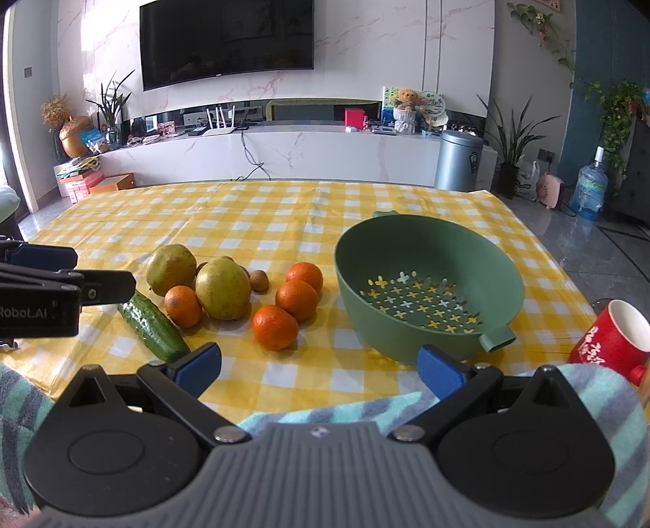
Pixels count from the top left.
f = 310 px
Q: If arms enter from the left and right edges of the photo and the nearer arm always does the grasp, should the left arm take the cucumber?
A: Yes
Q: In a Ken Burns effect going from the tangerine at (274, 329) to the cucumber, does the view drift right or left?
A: Left
